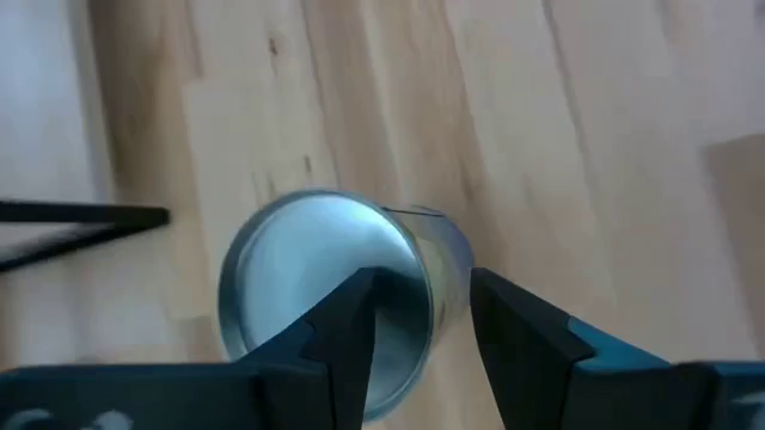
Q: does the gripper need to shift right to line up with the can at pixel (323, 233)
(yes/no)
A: No.
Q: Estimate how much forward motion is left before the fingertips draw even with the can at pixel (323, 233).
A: About 0.011 m.
